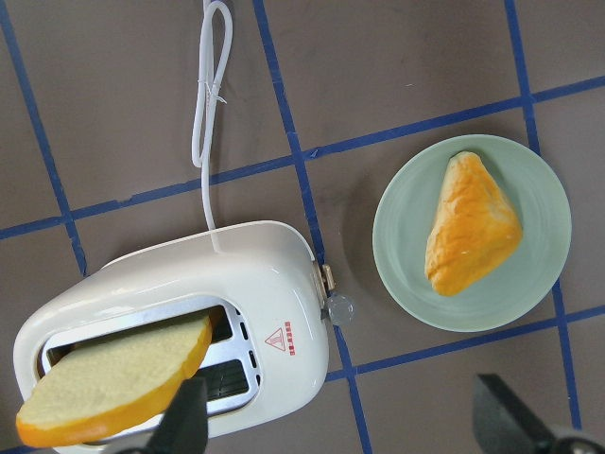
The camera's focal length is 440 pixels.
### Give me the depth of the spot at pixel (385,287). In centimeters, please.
~46.9 cm

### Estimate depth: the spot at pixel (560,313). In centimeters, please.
~47.7 cm

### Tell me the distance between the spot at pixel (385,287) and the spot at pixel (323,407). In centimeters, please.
~15.4 cm

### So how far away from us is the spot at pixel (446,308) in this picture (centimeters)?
~46.4 cm

